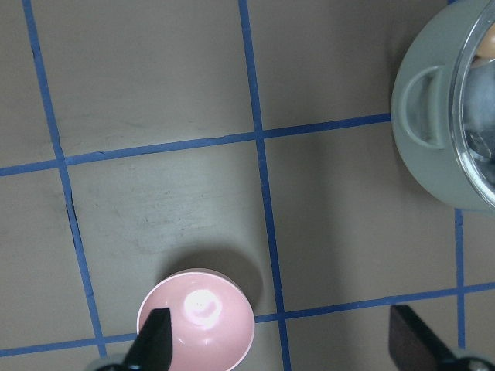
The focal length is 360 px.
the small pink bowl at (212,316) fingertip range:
324 mm
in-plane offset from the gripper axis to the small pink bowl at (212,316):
61 mm to the left, 140 mm down
